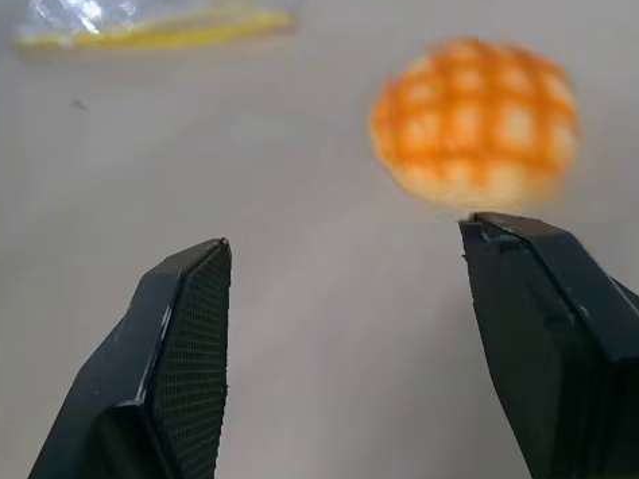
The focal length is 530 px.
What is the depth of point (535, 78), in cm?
24.2
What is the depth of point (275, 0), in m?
0.365
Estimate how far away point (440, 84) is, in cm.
24.6
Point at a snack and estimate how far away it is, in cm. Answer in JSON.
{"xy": [473, 120], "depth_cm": 23.3}
